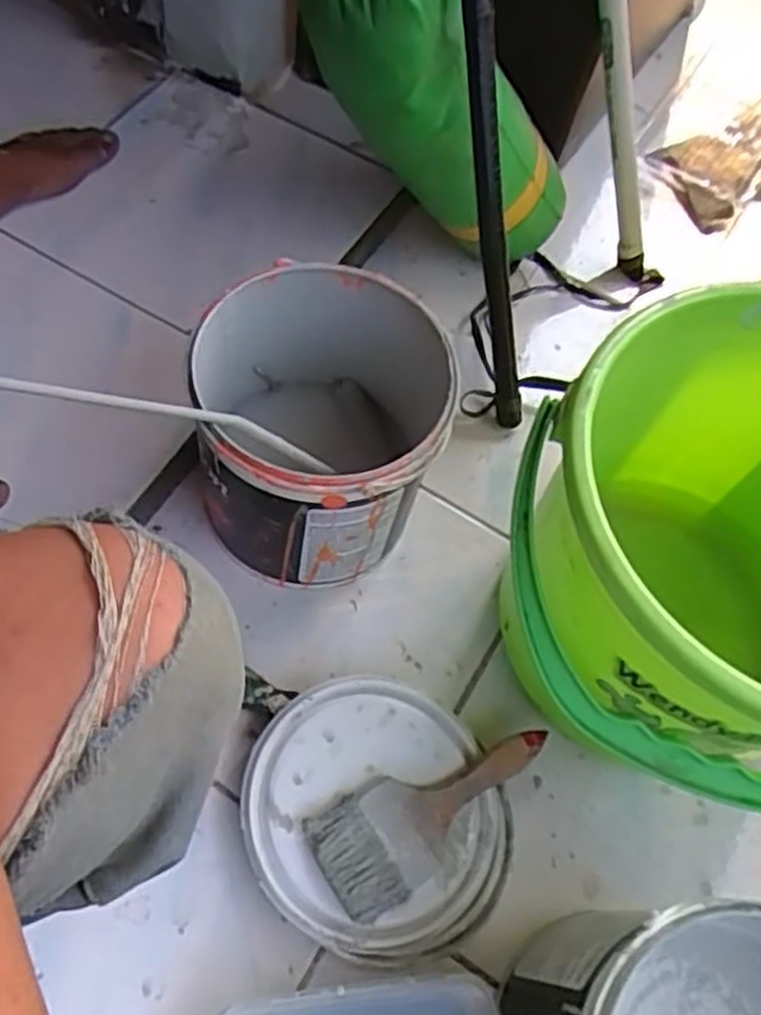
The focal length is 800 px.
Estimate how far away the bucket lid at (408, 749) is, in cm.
54.8
